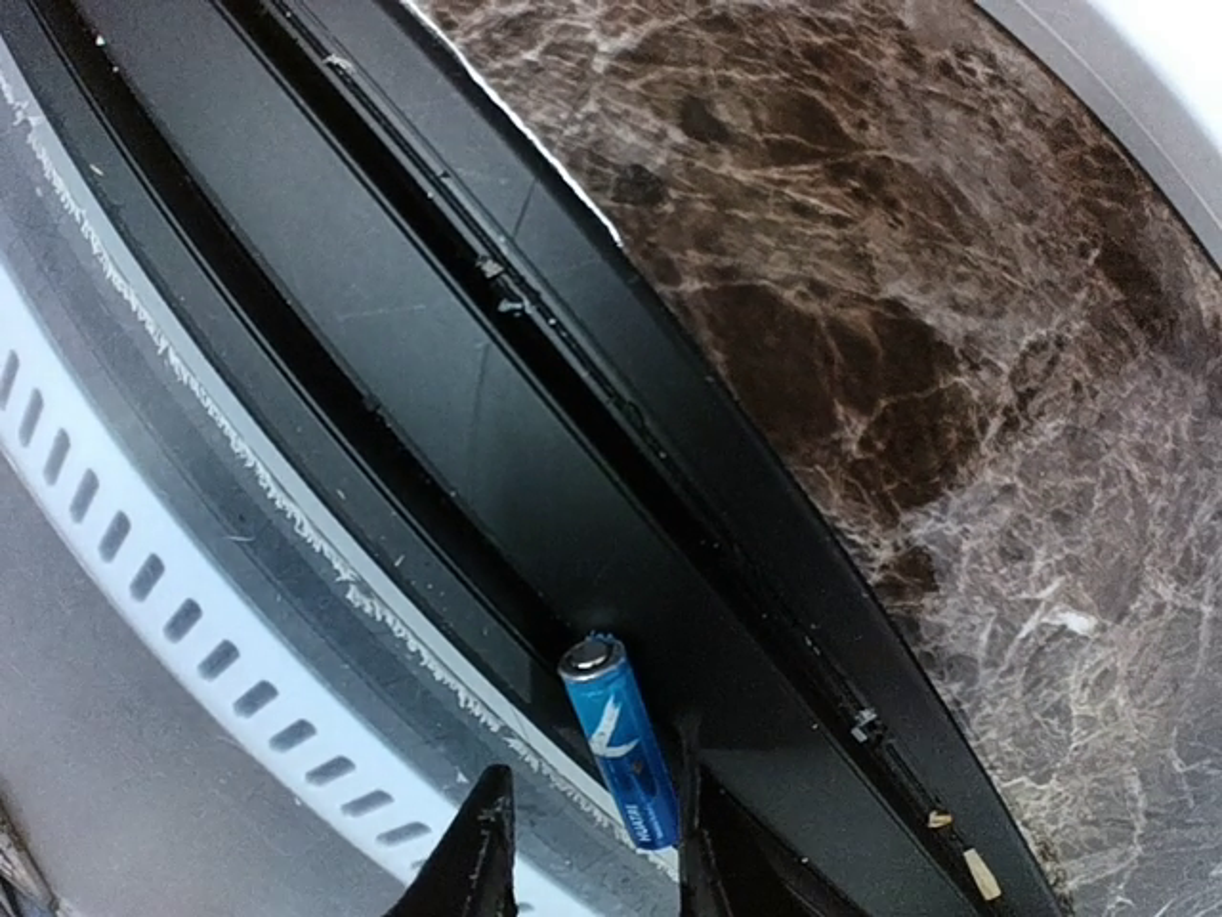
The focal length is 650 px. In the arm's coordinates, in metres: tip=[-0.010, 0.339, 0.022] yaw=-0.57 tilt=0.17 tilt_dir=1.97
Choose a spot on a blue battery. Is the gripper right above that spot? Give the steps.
Blue battery: pixel (596, 669)
Where the gripper would land: (595, 791)
Error right in the image ≈ 0.000 m
Error up in the image ≈ 0.021 m
Image right, in the arm's axes = (cos(yaw), sin(yaw)) = (cos(-0.57), sin(-0.57)) = (0.842, -0.540)
Image up, in the arm's axes = (-sin(yaw), cos(yaw)) = (0.540, 0.842)
Move = error right × image right + error up × image up = 0.000 × (0.842, -0.540) + 0.021 × (0.540, 0.842) = (0.011, 0.018) m
Goal = tip + move = (-0.010, 0.339) + (0.011, 0.018) = (0.001, 0.357) m
Distance to move = √(0.011² + 0.018²) = 0.021 m
Lined up (within 0.02 m)? 0.021 ≥ 0.02, so no
